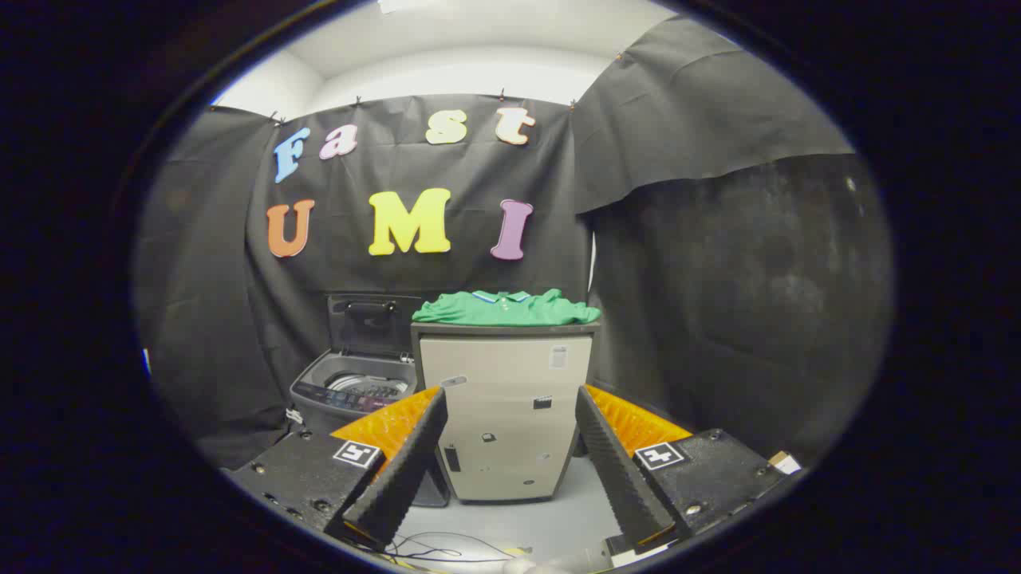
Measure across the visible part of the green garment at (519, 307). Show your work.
Actual size ≈ 39.6 cm
Opposite edges: (417, 311), (586, 306)
Size in the image = √((586 - 417)² + (311 - 306)²) = 169 px
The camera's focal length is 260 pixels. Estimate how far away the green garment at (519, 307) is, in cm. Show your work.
Depth = focal length · actual size / size in the image = 260 · 39.6 / 169 = 60.9 cm
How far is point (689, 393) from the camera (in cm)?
57.2
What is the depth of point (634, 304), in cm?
83.1
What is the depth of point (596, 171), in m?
0.829
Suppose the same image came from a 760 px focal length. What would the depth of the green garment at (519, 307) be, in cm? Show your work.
Depth = focal length · actual size / size in the image = 760 · 39.6 / 169 = 178.1 cm
